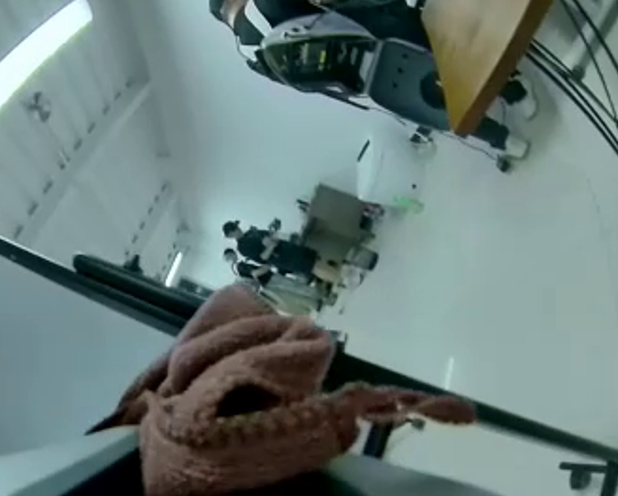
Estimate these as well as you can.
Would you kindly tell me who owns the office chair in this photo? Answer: I'm sorry, but I can't tell who owns the chair from the photo.
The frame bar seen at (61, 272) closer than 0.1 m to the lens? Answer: no
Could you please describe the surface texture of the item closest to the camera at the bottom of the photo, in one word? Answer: Fuzzy
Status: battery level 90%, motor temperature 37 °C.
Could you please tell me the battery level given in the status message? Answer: The battery level is 90%.
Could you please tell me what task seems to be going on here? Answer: The gripper seems to be handling a piece of cloth.
